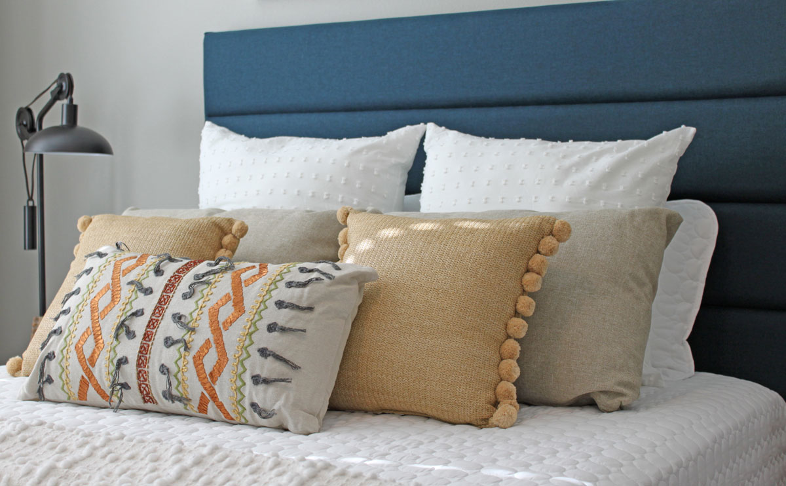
the embroidered lumbar pillow at (202, 338) camera distance (m) ... 2.2
approx. length of the white pillow at (547, 173) (m) ... 0.6
est. length of the embroidered lumbar pillow at (202, 338) (m) ... 0.6
the tan burlap pillow at (593, 306) width estimate (m) ... 0.6
proximity winner the tan burlap pillow at (593, 306) vs the white pillow at (547, 173) ... tan burlap pillow
est. distance the embroidered lumbar pillow at (202, 338) to the white pillow at (547, 173) (m) ... 1.0
